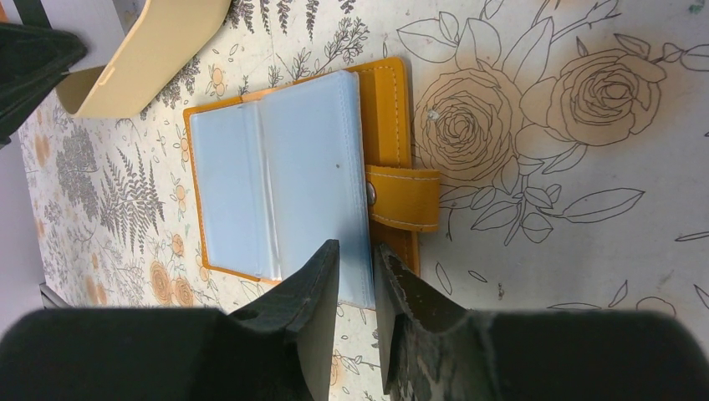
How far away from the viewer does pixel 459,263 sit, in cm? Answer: I'd estimate 13.4 centimeters.
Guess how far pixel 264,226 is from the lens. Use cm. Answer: Maybe 18.9 centimeters.
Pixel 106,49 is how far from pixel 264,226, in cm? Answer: Roughly 14.6 centimeters.
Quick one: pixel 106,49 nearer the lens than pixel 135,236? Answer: Yes.
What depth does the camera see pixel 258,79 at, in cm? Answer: It's about 18.9 centimeters away.
